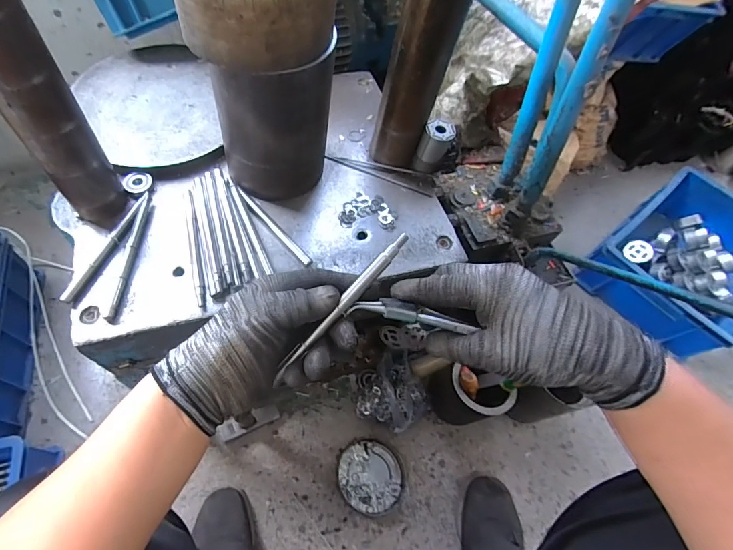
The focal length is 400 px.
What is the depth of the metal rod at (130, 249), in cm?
46.4
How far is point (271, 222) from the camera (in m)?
0.483
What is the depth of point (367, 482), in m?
0.740
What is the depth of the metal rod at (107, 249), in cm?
46.5
